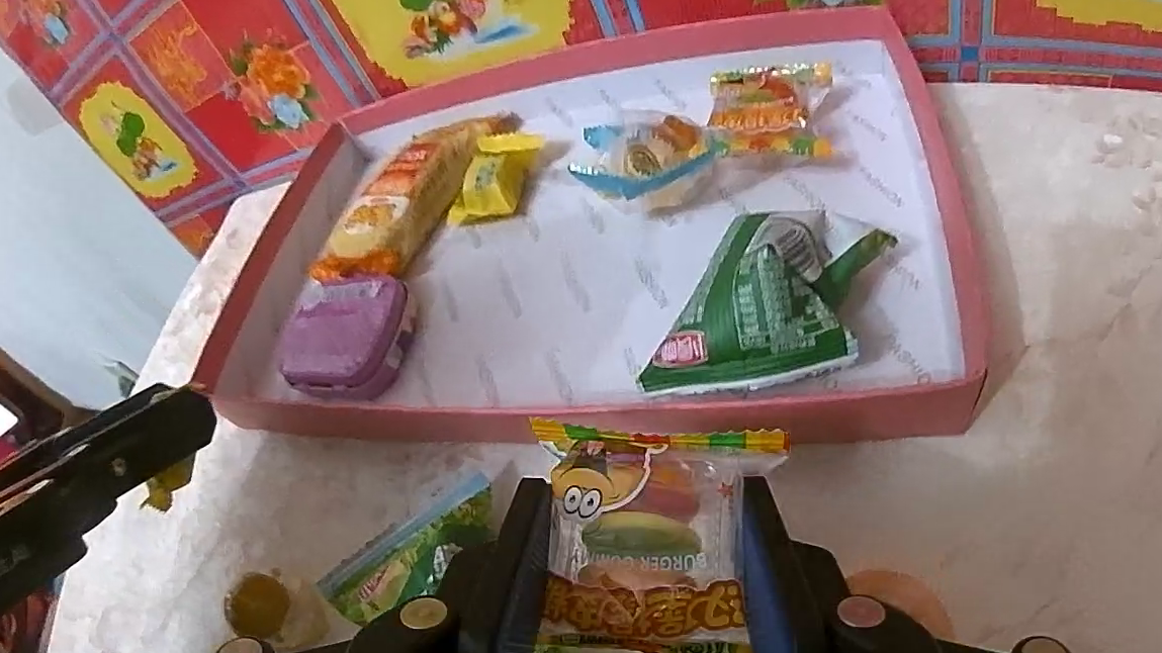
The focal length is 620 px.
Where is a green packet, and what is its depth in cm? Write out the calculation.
Pixel: (760, 319)
Edges: (695, 287), (856, 341)
Apparent span = √((856 - 695)² + (341 - 287)²) = 170 px
Physical span ≈ 4.4 cm
Distance from the camera = focal length · physical span / apparent span = 620 · 4.4 / 170 = 16.0 cm
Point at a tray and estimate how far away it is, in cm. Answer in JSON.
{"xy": [546, 306], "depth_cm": 21.3}
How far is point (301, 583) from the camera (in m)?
0.176
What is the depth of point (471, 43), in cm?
25.8
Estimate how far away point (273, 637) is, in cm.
15.9
